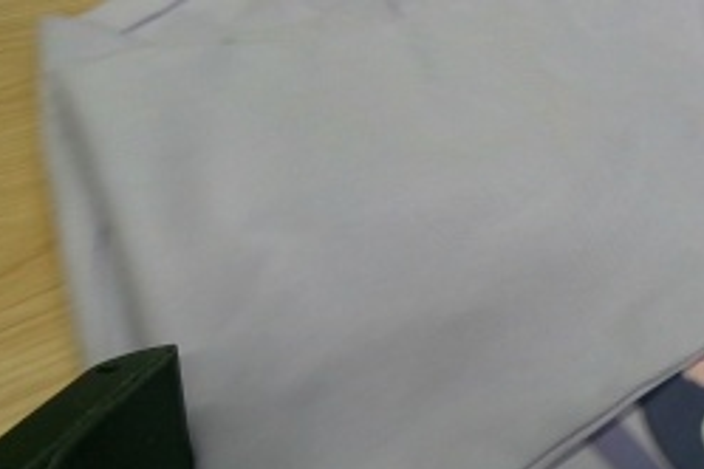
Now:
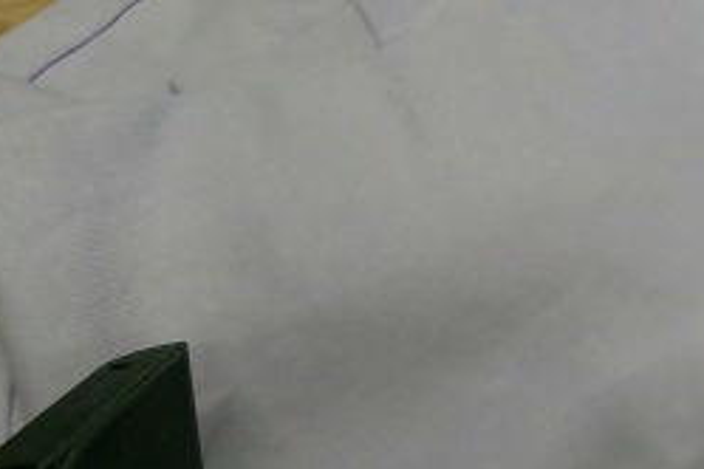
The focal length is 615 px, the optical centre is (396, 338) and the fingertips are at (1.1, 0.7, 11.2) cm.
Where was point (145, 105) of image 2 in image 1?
[213, 52]
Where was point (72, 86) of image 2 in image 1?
[156, 38]
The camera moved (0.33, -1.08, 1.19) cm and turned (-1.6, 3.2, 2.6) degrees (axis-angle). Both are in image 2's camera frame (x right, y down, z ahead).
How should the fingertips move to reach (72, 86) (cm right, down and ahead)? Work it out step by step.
Match in image 1: (156, 38)
Lens distortion: too large to triangulate
Depth by eye ≈ 14.0 cm
Right of the camera = (x - centre x) * depth / focal length = (72 - 396) * 14.0 / 615 = -7.4 cm
Down from the camera = (y - centre y) * depth / focal length = (86 - 338) * 14.0 / 615 = -5.7 cm
Offset = (right, down, depth) - fingertips = (-7.4, -5.7, 14.0) - (1.1, 0.7, 11.2) = (-8.5, -6.4, 2.8) cm
Between the fingers? no
